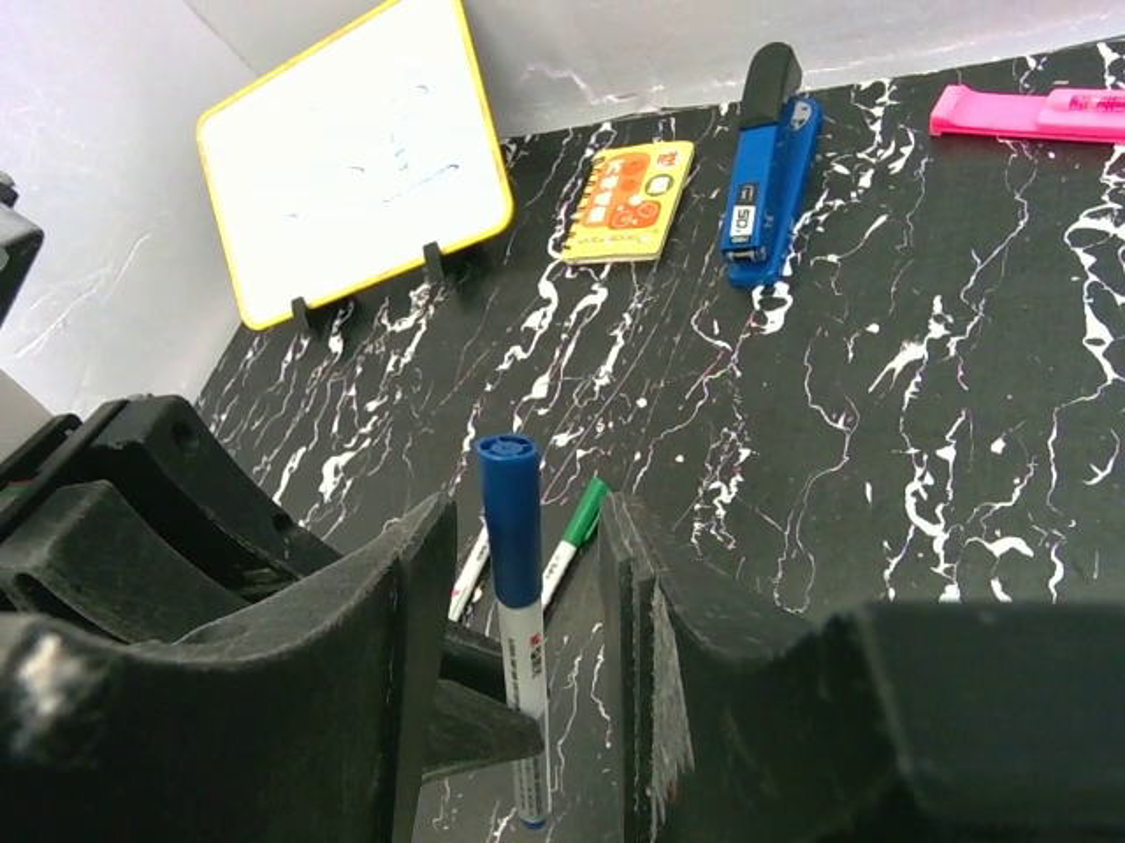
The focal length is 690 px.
1. Which of the blue stapler or the blue pen cap at <510, 457> could a straight wire from the camera reach only using the longer length?
Options: the blue stapler | the blue pen cap
the blue stapler
2. Loading items starting from the right side of the image, is the pink bar loaded after or before the blue stapler?
Options: after | before
before
3. If the robot exchanged the positions of the blue stapler and the pink bar, would the blue stapler appear on the left or right of the pink bar?
Options: right | left
right
4. Shooting from very close at one fixed distance, which of the blue stapler or the blue pen cap at <510, 457> would need fewer photos stitched together to cover all of it?
Options: the blue pen cap | the blue stapler
the blue pen cap
